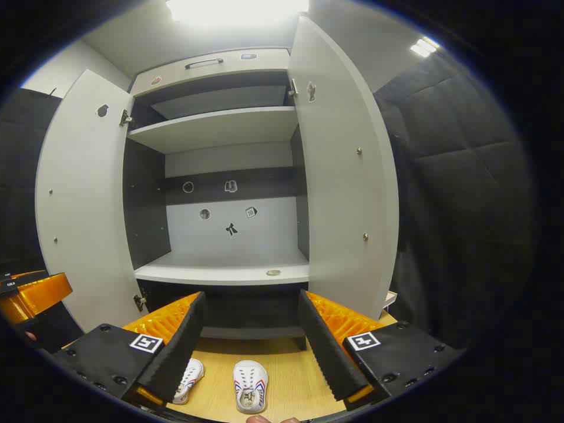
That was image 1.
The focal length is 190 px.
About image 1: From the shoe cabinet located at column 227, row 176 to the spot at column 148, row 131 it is thirteen inches.
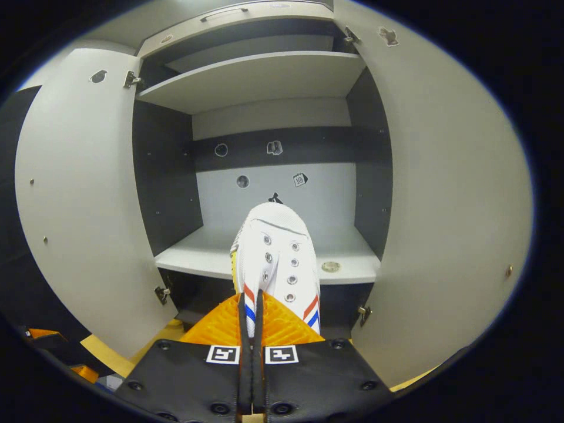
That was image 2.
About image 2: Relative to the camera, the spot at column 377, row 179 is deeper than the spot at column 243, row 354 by eleven inches.
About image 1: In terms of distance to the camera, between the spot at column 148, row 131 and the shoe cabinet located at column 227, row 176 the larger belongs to the shoe cabinet located at column 227, row 176.
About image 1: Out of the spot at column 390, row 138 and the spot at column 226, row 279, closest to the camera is the spot at column 226, row 279.
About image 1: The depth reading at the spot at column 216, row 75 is fourteen inches.
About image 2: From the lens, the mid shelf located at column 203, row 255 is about fifteen inches away.
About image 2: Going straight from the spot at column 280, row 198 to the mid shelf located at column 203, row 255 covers eleven inches.
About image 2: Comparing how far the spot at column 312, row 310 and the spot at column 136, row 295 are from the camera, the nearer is the spot at column 312, row 310.
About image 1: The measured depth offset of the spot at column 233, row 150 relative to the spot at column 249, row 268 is eight inches.
